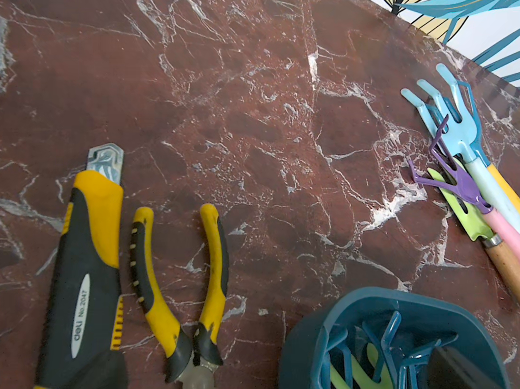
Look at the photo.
Query: If this were one lens of a stereo pair, which would show the smaller disparity between left and right images: the wooden handle at x=516, y=279 or the pliers at x=192, y=357? Return JSON.
Result: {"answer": "the wooden handle"}
Query: If the pliers at x=192, y=357 were in the middle of the frame, which direction, left or right, would the camera turn to put the wooden handle at x=516, y=279 there instead? Return JSON.
Result: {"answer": "right"}
Query: Compared with the wooden handle at x=516, y=279, does the pliers at x=192, y=357 need the focus ring turned more toward minimum focus? Return JSON.
Result: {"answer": "yes"}
Query: If the pliers at x=192, y=357 tows the wooden handle at x=516, y=279 behind it, which way is the pair heading in the image, left or right? Return JSON.
Result: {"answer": "left"}
